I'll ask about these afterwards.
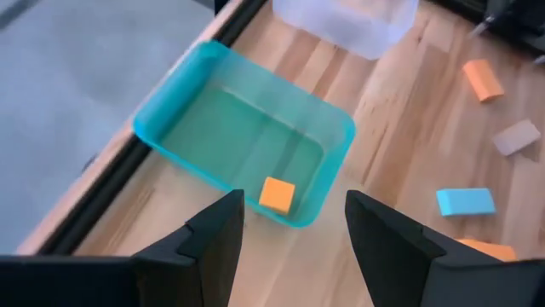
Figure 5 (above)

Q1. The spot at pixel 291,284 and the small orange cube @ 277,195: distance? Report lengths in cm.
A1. 9.1 cm.

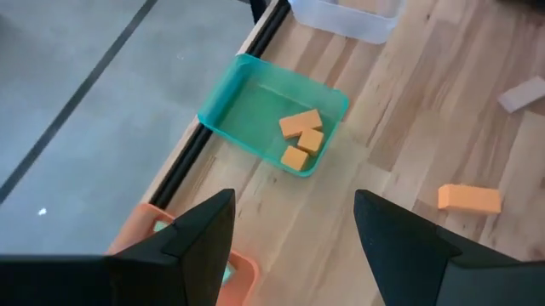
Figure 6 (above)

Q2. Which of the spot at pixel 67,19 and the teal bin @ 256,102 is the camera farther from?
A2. The spot at pixel 67,19.

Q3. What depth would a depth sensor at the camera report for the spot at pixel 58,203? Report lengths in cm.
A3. 151.4 cm.

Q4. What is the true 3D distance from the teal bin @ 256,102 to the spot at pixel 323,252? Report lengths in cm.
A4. 25.3 cm.

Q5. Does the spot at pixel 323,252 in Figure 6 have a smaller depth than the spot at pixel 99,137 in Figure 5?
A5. Yep.

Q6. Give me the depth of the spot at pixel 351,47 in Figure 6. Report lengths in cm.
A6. 46.8 cm.

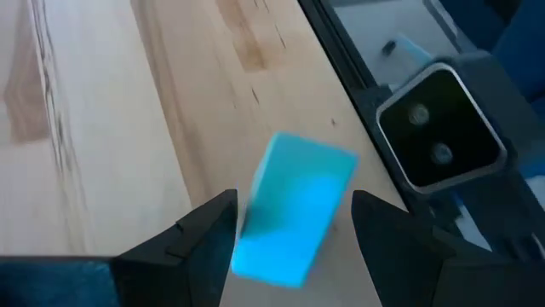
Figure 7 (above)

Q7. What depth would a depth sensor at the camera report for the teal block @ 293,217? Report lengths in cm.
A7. 9.4 cm.

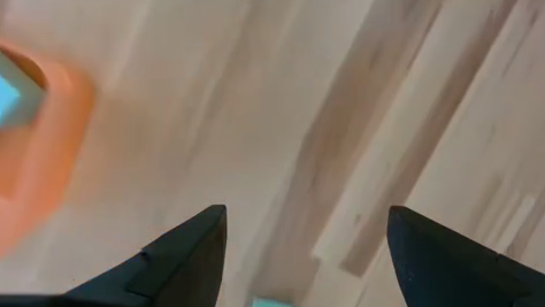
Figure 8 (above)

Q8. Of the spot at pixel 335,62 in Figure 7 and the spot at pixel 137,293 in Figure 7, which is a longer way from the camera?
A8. The spot at pixel 335,62 in Figure 7.

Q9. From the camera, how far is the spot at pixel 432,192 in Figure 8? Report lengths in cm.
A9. 27.0 cm.

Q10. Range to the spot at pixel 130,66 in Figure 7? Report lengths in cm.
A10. 12.7 cm.

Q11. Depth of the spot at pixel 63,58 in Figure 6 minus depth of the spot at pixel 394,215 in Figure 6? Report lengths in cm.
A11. 176.4 cm.

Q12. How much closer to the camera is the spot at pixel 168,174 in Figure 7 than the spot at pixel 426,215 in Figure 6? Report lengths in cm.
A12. 25.9 cm.

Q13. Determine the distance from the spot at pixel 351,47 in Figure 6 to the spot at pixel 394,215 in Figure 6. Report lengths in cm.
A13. 44.6 cm.

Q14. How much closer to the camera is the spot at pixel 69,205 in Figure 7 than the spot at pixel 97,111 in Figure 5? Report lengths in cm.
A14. 119.0 cm.

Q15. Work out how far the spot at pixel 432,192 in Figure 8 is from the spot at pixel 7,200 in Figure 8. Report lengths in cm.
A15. 31.1 cm.

